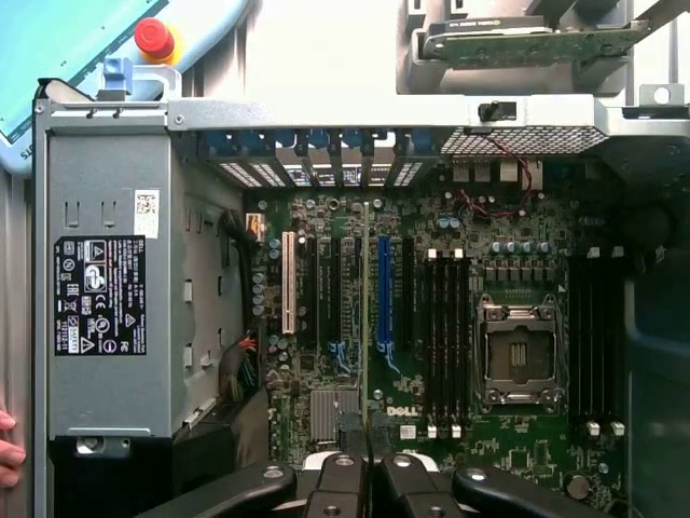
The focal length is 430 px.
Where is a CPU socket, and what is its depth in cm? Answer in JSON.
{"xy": [515, 344], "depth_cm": 36.4}
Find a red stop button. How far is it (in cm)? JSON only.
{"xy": [154, 38], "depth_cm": 33.6}
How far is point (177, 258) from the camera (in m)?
0.237
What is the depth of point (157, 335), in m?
0.226
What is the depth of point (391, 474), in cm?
9.1
